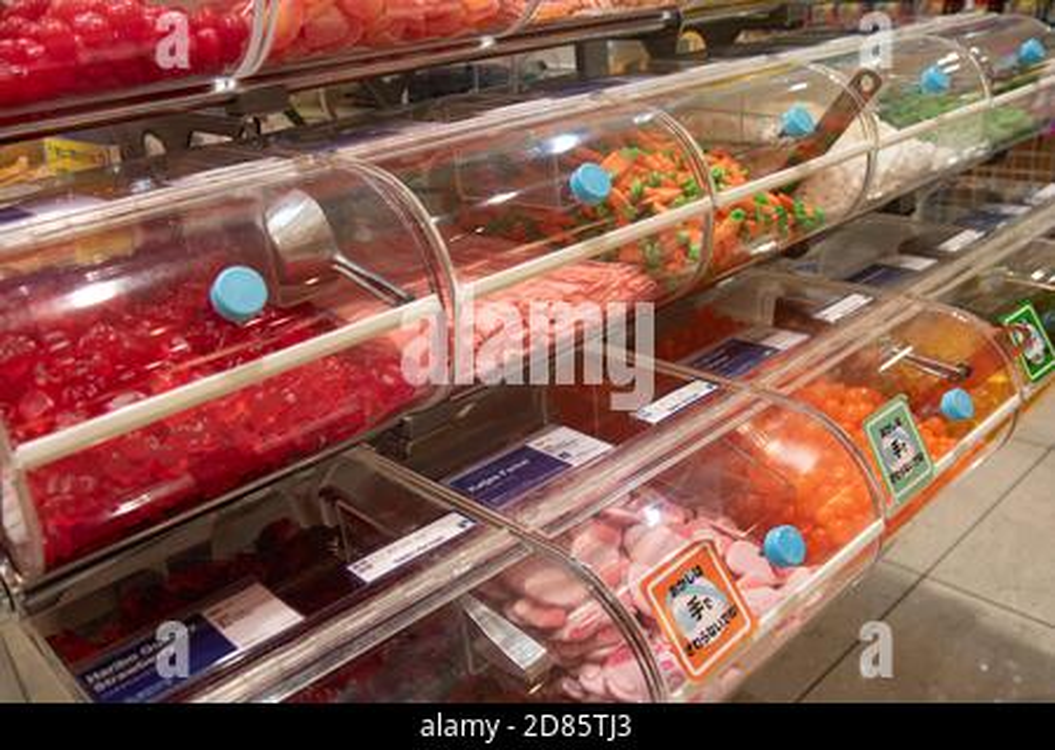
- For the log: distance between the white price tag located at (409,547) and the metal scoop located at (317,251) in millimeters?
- approx. 243 millimeters
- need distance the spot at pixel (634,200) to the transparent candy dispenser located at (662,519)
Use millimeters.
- approx. 274 millimeters
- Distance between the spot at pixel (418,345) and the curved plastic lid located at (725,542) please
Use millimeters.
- approx. 352 millimeters
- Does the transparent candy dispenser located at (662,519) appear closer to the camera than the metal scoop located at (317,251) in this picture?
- no
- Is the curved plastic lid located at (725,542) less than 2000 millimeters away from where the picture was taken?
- yes
